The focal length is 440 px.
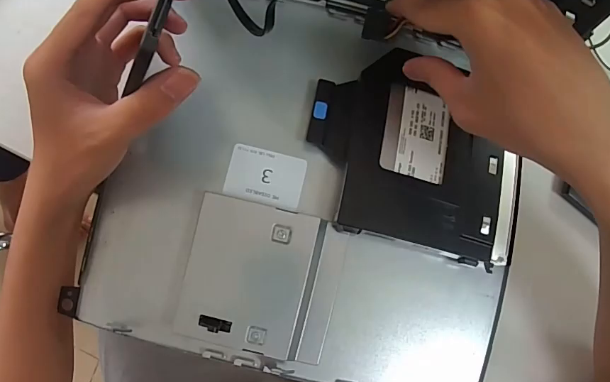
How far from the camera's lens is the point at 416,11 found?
226 millimetres

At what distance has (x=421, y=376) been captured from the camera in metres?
0.273

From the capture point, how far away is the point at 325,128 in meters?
0.285

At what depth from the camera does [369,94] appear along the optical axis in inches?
11.23

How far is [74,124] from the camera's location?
7.96 inches

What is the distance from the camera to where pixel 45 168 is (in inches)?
8.59

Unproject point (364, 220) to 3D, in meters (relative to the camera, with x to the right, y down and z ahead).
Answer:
(0.037, 0.018, 0.269)

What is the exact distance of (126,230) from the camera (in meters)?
0.270

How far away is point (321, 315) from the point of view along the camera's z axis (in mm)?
266

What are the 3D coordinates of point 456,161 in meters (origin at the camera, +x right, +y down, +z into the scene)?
(0.103, -0.022, 0.284)

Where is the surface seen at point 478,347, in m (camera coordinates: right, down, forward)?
(0.130, 0.106, 0.282)

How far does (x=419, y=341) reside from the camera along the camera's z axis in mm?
278
